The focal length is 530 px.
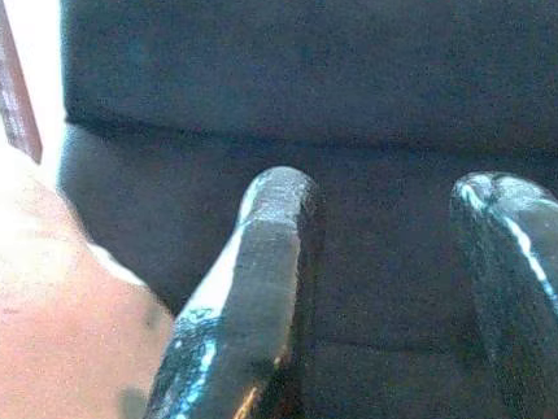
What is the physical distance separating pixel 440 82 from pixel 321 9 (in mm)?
126

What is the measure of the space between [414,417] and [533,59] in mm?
337

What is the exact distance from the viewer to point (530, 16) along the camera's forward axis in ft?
1.313

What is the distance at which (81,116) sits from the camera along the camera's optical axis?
618 mm

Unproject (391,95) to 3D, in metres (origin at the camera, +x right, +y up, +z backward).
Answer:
(0.101, 0.103, -0.455)

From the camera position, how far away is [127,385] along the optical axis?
1.340 ft

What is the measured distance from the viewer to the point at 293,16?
469mm

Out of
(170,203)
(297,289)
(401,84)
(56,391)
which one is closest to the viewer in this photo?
(297,289)

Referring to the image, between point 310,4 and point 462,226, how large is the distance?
414 millimetres

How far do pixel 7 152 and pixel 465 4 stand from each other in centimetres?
41.1

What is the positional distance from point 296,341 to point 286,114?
0.455 m

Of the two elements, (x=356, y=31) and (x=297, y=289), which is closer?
(x=297, y=289)

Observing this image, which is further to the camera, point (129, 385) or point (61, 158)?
point (61, 158)

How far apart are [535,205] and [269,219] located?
0.039 metres

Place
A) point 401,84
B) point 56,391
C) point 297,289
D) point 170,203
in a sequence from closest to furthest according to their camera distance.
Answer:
point 297,289
point 56,391
point 401,84
point 170,203

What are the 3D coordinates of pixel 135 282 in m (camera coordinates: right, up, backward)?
(-0.131, -0.066, -0.497)

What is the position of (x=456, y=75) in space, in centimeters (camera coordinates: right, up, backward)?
(15.2, 11.5, -42.9)

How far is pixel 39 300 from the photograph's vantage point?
38.4cm

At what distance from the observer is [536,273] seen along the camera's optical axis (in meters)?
0.063

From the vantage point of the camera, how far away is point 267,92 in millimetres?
498

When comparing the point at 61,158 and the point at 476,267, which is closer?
the point at 476,267

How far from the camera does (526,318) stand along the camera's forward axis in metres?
0.065

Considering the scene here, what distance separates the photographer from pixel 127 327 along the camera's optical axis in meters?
0.443
